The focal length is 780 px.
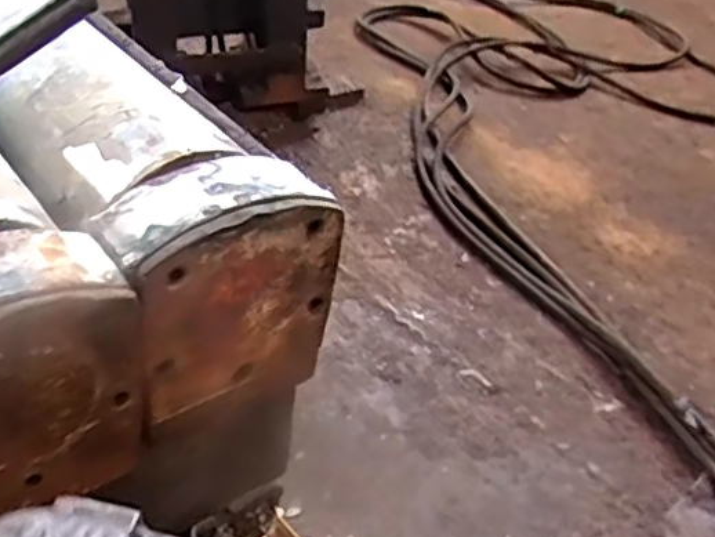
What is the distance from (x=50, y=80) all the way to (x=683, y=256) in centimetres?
128.6

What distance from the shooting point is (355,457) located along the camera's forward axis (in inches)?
39.02

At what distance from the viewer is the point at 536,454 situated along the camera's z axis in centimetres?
104.2

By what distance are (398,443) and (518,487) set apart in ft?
0.519

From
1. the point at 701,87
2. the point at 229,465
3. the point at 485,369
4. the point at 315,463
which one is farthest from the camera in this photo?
the point at 701,87

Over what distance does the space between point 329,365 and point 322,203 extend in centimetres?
59.7

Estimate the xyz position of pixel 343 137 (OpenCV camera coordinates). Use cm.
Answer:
(-3.2, -28.2, 166.3)

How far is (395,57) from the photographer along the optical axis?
2.075m

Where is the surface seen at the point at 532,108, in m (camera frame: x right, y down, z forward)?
(0.435, -0.401, 1.966)

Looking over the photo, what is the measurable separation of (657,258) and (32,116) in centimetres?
124.5

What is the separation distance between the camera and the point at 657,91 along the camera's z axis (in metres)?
2.287

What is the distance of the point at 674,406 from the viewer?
1129mm

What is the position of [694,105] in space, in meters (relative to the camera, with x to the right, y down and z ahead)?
(0.969, -0.470, 2.295)

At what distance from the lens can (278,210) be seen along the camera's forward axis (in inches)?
19.76

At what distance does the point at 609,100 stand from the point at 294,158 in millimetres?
996

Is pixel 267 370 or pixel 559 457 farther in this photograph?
pixel 559 457

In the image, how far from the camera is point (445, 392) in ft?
3.628

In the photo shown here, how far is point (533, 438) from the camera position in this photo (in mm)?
1065

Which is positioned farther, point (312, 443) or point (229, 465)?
point (312, 443)

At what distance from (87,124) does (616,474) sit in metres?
0.807

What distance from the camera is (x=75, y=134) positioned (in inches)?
21.98

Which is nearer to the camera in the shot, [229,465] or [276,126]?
[229,465]

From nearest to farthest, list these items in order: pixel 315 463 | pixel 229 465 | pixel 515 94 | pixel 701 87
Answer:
pixel 229 465, pixel 315 463, pixel 515 94, pixel 701 87
